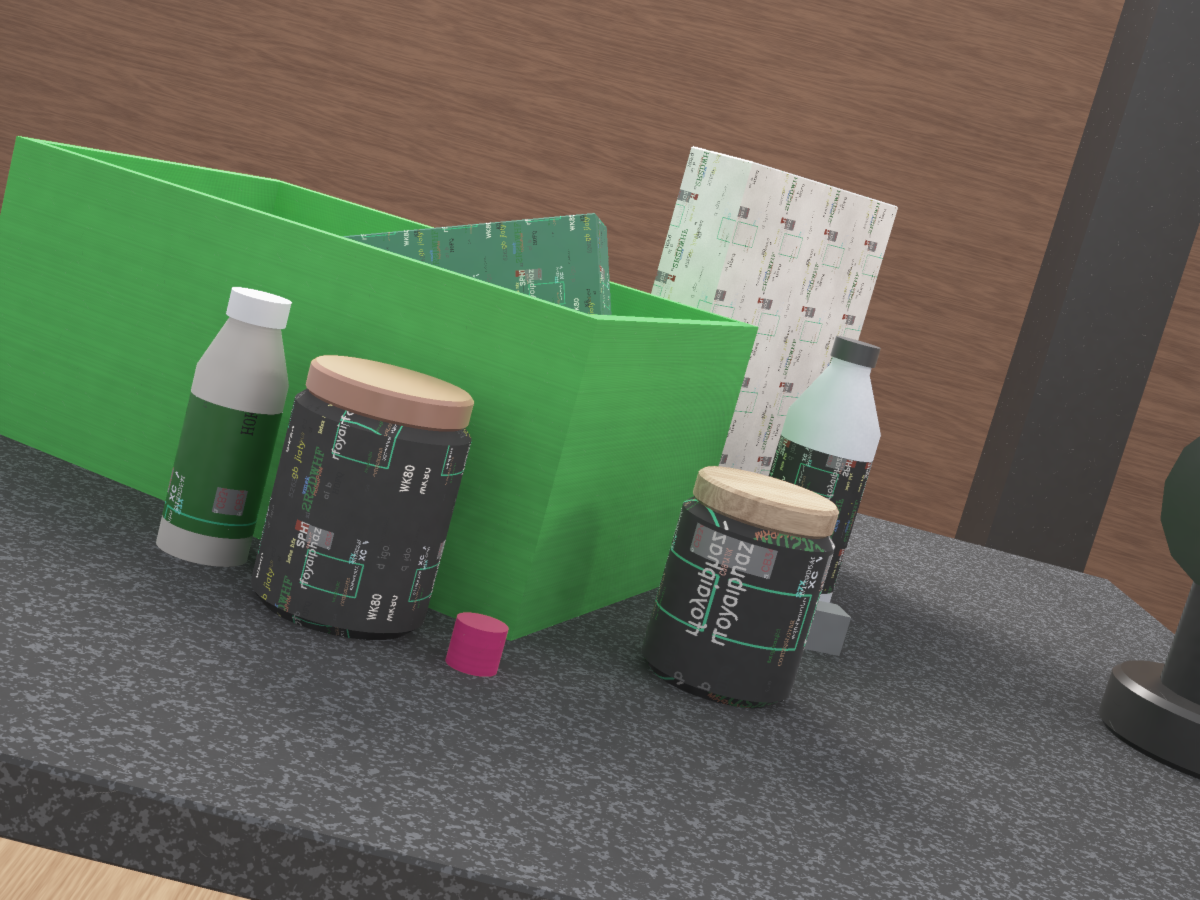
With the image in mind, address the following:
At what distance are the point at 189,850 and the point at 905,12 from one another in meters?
3.445

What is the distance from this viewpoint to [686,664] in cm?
82.0

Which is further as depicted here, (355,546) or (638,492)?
(638,492)

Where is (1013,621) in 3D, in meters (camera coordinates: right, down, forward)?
(0.306, 0.127, 1.210)

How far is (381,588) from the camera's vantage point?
0.762 metres

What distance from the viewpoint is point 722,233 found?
1078 millimetres

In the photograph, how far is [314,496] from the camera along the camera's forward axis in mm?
753

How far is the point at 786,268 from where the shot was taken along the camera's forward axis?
113.2 cm

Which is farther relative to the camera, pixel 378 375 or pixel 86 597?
pixel 378 375

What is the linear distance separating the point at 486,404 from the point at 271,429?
0.109 m

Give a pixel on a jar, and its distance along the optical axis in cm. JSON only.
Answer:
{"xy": [363, 498], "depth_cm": 74.9}

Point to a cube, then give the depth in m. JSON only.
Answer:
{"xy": [828, 629], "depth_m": 0.972}

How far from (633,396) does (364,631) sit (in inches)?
8.15

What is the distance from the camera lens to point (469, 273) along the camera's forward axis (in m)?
0.983

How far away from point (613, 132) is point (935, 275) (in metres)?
0.822

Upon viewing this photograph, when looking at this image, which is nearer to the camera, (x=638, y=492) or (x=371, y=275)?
(x=371, y=275)

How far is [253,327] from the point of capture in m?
0.807

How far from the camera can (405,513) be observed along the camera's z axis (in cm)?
75.7

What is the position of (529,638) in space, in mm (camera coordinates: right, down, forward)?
(-36, 98, 845)
